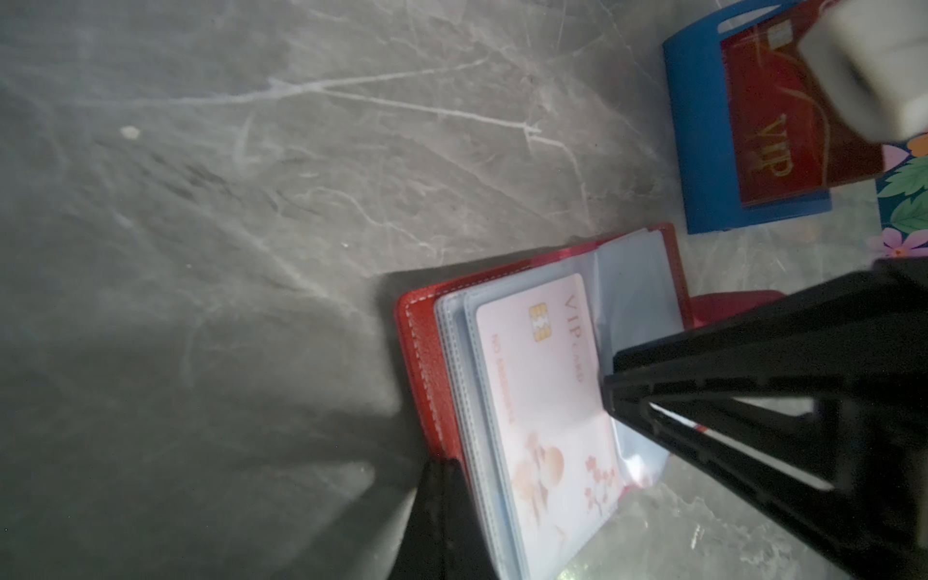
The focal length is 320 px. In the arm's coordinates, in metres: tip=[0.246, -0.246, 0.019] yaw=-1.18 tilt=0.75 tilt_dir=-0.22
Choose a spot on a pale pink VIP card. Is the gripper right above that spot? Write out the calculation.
Pale pink VIP card: pixel (543, 382)
Where the gripper would land: (428, 467)
Error right in the picture ≈ 0.038 m
Error up in the picture ≈ 0.023 m
Picture right, in the arm's axes = (cos(yaw), sin(yaw)) = (cos(-1.18), sin(-1.18)) = (0.381, -0.925)
Picture up, in the arm's axes = (-sin(yaw), cos(yaw)) = (0.925, 0.381)
Move = error right × picture right + error up × picture up = 0.038 × (0.381, -0.925) + 0.023 × (0.925, 0.381) = (0.036, -0.026) m
Target = tip + move = (0.246, -0.246) + (0.036, -0.026) = (0.282, -0.272) m
Distance to move = √(0.036² + (-0.026)²) = 0.044 m
Lined up (within 0.02 m)? 0.044 ≥ 0.02, so no
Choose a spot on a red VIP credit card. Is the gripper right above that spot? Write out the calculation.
Red VIP credit card: pixel (783, 126)
Where the gripper would land: (428, 467)
Error right in the picture ≈ 0.180 m
Error up in the picture ≈ 0.138 m
Picture right, in the arm's axes = (cos(yaw), sin(yaw)) = (cos(-1.18), sin(-1.18)) = (0.381, -0.925)
Picture up, in the arm's axes = (-sin(yaw), cos(yaw)) = (0.925, 0.381)
Move = error right × picture right + error up × picture up = 0.180 × (0.381, -0.925) + 0.138 × (0.925, 0.381) = (0.196, -0.114) m
Target = tip + move = (0.246, -0.246) + (0.196, -0.114) = (0.442, -0.360) m
Distance to move = √(0.196² + (-0.114)²) = 0.227 m
Lined up (within 0.02 m)? 0.227 ≥ 0.02, so no
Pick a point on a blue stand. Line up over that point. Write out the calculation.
Blue stand: pixel (703, 150)
Where the gripper would land: (428, 467)
Error right in the picture ≈ 0.155 m
Error up in the picture ≈ 0.131 m
Picture right, in the arm's axes = (cos(yaw), sin(yaw)) = (cos(-1.18), sin(-1.18)) = (0.381, -0.925)
Picture up, in the arm's axes = (-sin(yaw), cos(yaw)) = (0.925, 0.381)
Move = error right × picture right + error up × picture up = 0.155 × (0.381, -0.925) + 0.131 × (0.925, 0.381) = (0.180, -0.093) m
Target = tip + move = (0.246, -0.246) + (0.180, -0.093) = (0.426, -0.339) m
Distance to move = √(0.180² + (-0.093)²) = 0.203 m
Lined up before the move (within 0.02 m)? 0.203 ≥ 0.02, so no
